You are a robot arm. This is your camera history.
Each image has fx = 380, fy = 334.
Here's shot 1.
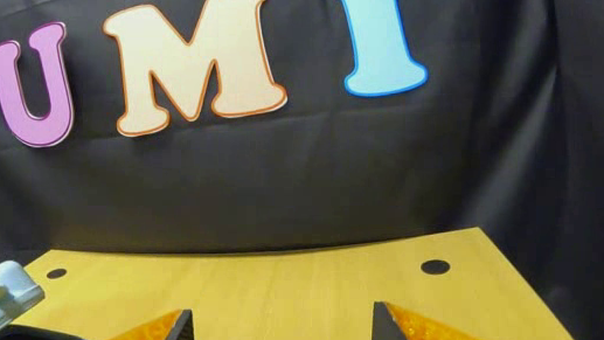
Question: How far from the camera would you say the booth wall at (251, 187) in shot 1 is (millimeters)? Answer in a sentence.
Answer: That's 754 millimeters.

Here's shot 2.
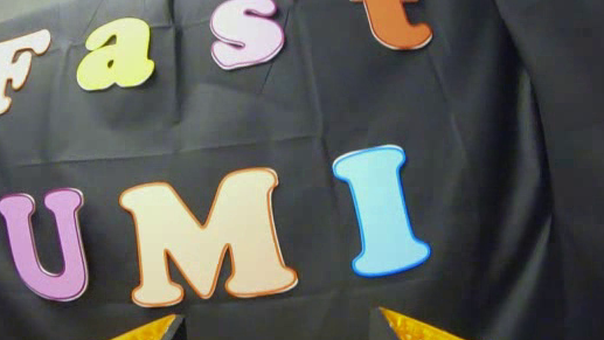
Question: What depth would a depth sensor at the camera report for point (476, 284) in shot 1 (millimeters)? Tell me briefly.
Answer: 572 millimeters from the camera.

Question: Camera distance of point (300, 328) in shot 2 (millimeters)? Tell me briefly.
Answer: Approximately 701 millimeters.

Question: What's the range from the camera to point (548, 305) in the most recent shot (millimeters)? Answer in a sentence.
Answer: The camera is 732 millimeters from point (548, 305) in the most recent shot.

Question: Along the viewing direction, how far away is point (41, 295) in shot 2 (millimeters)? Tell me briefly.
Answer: Somewhere near 671 millimeters.

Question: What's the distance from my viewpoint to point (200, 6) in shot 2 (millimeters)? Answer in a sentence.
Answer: That's 879 millimeters.

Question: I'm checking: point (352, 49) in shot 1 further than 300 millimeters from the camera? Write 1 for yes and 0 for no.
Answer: 1

